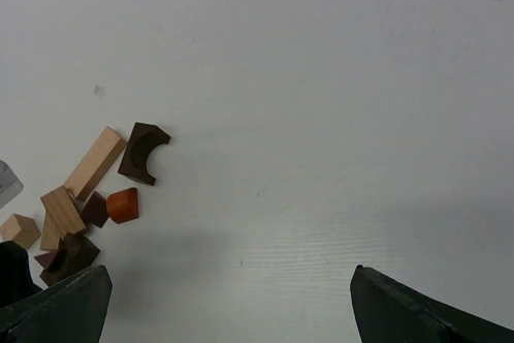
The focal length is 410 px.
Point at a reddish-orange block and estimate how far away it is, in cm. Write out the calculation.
Pixel: (122, 204)
Edges: (107, 211), (138, 201)
Size in pixels = √((138 − 107)² + (211 − 201)²) = 33 px
Physical size ≈ 3.4 cm
Distance from the camera = focal length × physical size / size in pixels = 410 × 3.4 / 33 = 42.2 cm
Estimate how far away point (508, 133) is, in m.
0.314
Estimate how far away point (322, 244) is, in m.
0.354
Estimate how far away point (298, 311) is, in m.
0.349
